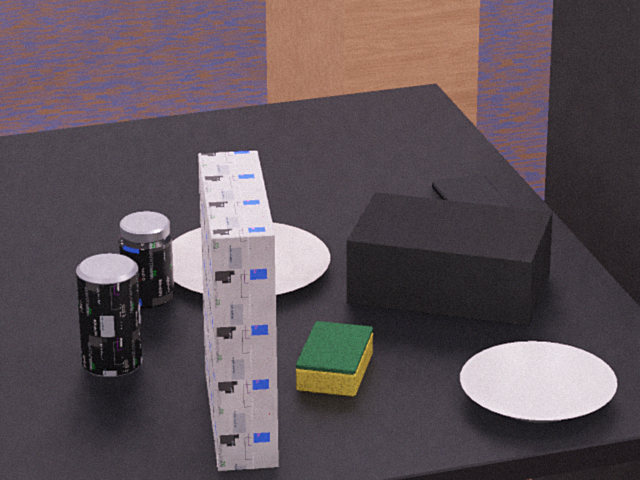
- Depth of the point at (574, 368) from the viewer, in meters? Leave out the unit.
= 2.38
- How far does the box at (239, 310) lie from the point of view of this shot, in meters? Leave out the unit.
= 2.14
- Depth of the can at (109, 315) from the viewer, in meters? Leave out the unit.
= 2.35
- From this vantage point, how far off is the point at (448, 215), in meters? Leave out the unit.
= 2.56
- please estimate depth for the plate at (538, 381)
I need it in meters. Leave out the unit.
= 2.37
